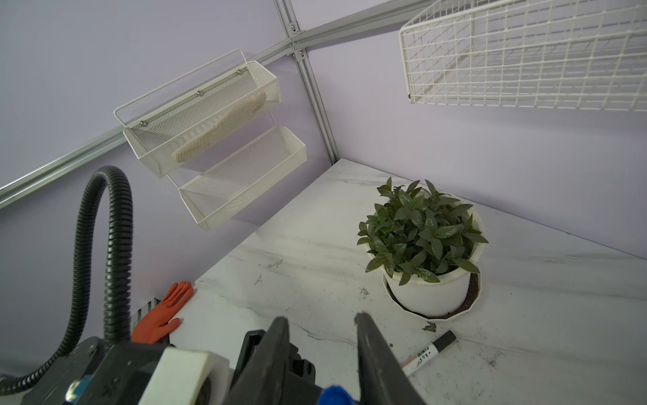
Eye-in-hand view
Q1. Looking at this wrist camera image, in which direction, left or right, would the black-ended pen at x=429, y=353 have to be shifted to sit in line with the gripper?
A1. left

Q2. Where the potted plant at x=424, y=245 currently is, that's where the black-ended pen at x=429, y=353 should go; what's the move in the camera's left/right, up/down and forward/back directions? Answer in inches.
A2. 1.3 to the left, 6.4 up, 2.2 back

